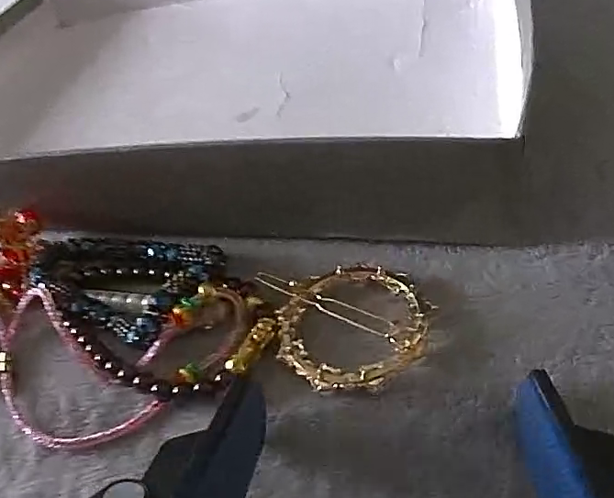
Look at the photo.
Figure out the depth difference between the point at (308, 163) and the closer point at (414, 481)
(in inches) Just about 1.1 in.
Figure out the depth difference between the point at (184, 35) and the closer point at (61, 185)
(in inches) Just about 4.3 in.
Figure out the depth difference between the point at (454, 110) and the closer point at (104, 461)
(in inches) Just about 2.4 in.
